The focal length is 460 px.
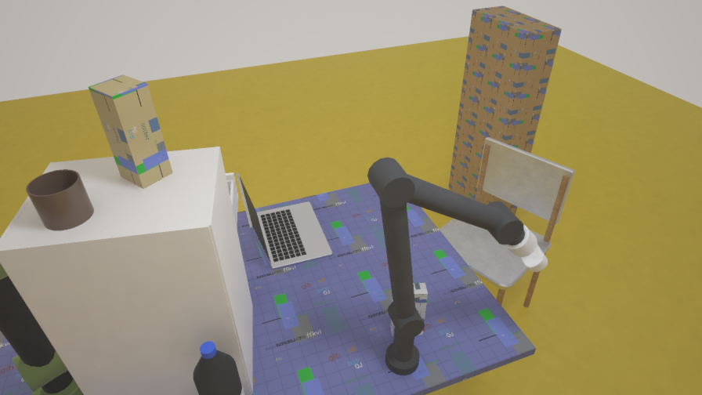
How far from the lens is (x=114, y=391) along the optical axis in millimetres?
1067

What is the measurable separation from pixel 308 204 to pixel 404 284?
2.724 ft

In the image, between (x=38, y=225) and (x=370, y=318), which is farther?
(x=370, y=318)

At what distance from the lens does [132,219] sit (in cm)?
86.3

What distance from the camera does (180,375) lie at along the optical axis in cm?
107.3

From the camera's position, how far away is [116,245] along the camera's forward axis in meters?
0.83

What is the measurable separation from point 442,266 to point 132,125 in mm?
1032

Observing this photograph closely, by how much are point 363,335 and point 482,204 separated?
554mm

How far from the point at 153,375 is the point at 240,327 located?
0.724 feet

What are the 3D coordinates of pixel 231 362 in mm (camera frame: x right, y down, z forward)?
(-248, 342, 964)

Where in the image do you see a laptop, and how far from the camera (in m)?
[286,233], 1.652 m

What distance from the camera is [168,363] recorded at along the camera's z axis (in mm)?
1042

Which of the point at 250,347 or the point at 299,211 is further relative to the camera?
the point at 299,211

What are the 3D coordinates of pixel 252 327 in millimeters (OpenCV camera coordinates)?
(-283, 373, 1337)

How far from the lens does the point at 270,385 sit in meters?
1.19

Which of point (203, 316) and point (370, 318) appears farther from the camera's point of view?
point (370, 318)

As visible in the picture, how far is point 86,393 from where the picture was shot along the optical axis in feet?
3.46

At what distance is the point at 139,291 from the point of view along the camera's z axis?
0.90 m

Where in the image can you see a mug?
[62,204]

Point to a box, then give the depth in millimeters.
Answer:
(132,129), 875 millimeters
